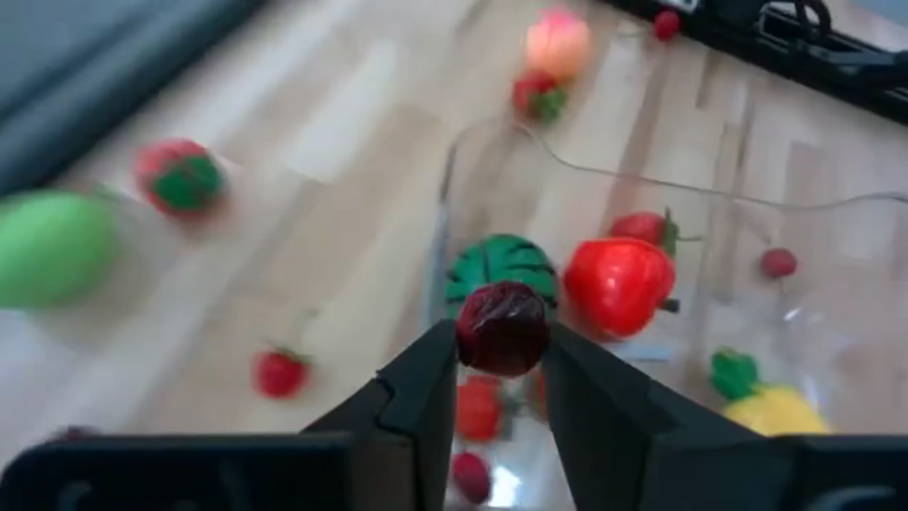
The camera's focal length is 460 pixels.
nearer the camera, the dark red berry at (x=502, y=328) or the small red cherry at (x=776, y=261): dark red berry
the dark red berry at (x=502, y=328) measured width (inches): 0.8
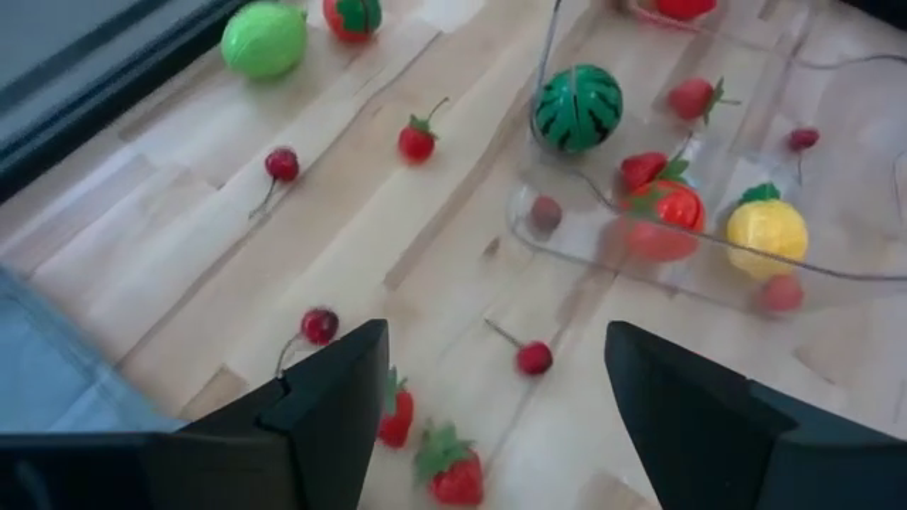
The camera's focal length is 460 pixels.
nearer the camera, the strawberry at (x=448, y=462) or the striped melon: strawberry
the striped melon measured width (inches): 2.2
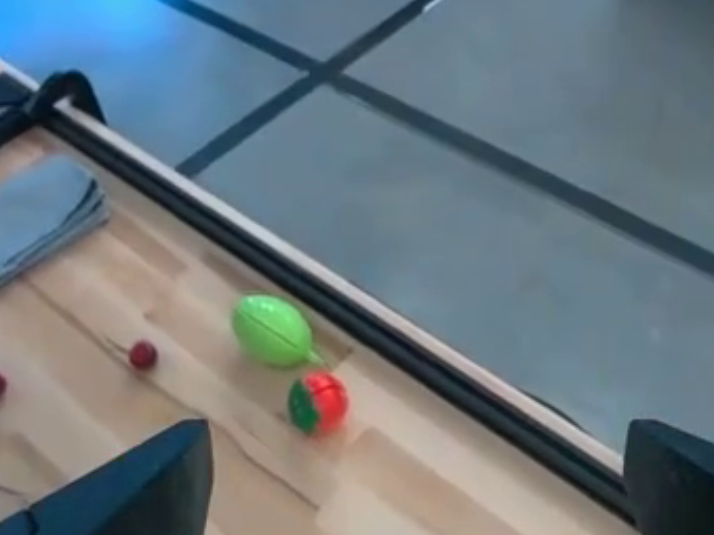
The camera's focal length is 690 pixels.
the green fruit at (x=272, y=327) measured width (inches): 2.4
